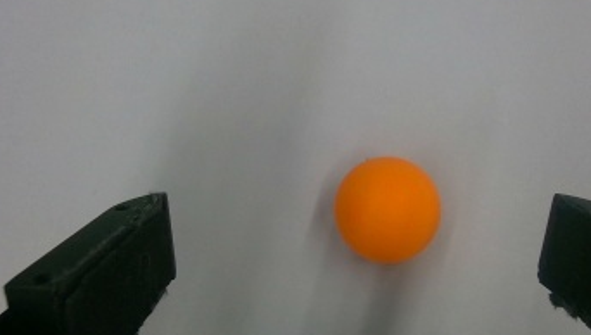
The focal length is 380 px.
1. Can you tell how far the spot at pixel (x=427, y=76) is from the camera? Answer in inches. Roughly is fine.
Its depth is about 7 in.
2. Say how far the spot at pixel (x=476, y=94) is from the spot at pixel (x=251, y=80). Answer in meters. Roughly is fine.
They're about 0.11 m apart.
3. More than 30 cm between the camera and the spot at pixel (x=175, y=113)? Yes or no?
no
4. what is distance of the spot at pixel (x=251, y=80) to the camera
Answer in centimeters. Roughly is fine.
I'd say 20 cm.
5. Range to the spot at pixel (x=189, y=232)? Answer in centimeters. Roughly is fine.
I'd estimate 19 cm.
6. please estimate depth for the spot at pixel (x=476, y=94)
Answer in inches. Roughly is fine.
It's roughly 7 in from the lens.
